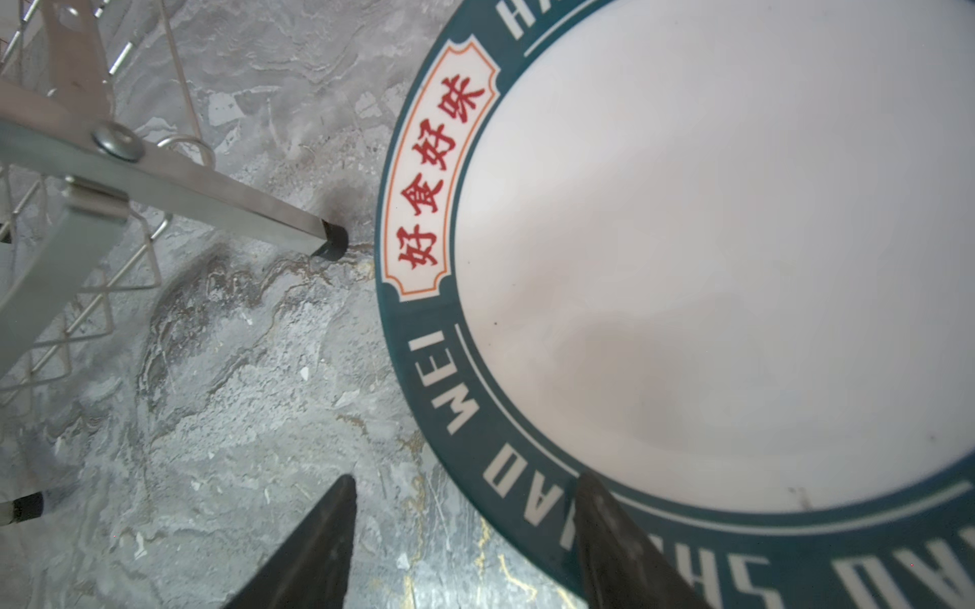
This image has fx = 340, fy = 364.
The dish rack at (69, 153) is on the left or the right of the end effector?
Left
Measure the sideways offset of the lettered plate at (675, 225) from the jaws. A rough figure will do.
Right by 7 cm
How far forward of the tool tip is the lettered plate, along the tool axis? A rough figure will do.
About 4 cm
Could you estimate how far the dish rack is from the camera? A rough figure will do.
About 8 cm
In the gripper's frame of reference, is the dish rack up or down from the jaws' axis, and how much? A rough figure will do.
Up by 8 cm
I want to point straight at the lettered plate. In my camera view, up or down?
Up
